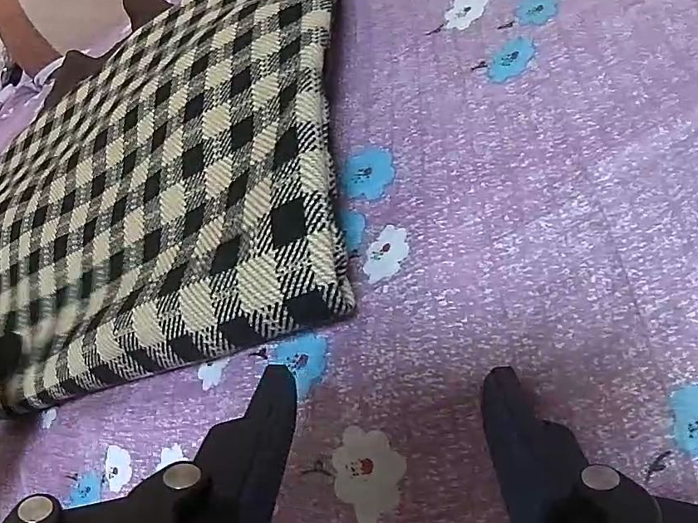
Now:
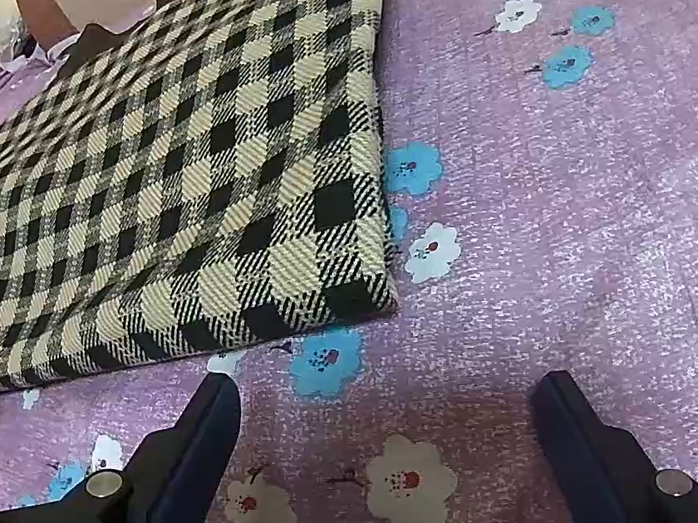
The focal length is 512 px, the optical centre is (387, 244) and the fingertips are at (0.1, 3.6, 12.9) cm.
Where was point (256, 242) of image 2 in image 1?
[225, 262]
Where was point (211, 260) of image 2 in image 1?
[189, 280]
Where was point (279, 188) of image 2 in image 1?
[243, 209]
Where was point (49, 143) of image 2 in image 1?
[41, 175]
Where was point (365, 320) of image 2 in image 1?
[328, 325]
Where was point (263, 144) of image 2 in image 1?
[228, 166]
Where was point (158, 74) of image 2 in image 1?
[133, 102]
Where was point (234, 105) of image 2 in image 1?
[201, 130]
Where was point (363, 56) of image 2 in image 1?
[311, 75]
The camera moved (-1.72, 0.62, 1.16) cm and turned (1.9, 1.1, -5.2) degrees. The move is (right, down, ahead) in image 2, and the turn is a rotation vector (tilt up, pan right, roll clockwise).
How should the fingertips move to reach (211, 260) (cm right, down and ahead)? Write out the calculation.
Match in image 1: (189, 280)
Lens distortion: too large to triangulate
Depth ≈ 14.6 cm
Right of the camera ≈ -5.2 cm
Down from the camera ≈ 0.5 cm
Offset = (right, down, depth) - fingertips = (-5.2, 0.5, 14.6) - (0.1, 3.6, 12.9) = (-5.3, -3.1, 1.7) cm
Would the fingertips close on that exact spot? no
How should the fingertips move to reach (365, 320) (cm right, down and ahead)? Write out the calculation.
Match in image 1: (328, 325)
Lens distortion: small
With the camera's turn undone = (328, 325) rotated by (-1.9, -1.1, 5.2) degrees = (310, 337)
Parallax in x = 310 - 365 = -55 px
Pixels from centre = 310 - 387 = -77 px
Depth = (focal length × move right - pixels from centre × move ahead) / parallax = (512 × (-1.72) - (-77) × 1.16) / (-55) = (-880.64 - (-89.32)) / (-55) = -791.32 / (-55) = 14.4 cm
Right of the camera = (x - centre x) × depth / focal length = (365 - 387) × 14.4 / 512 = -0.6 cm
Down from the camera = (y - centre y) × depth / focal length = (320 - 244) × 14.4 / 512 = 2.1 cm
Offset = (right, down, depth) - fingertips = (-0.6, 2.1, 14.4) - (0.1, 3.6, 12.9) = (-0.7, -1.5, 1.5) cm
Would the fingertips close on that exact spot? no
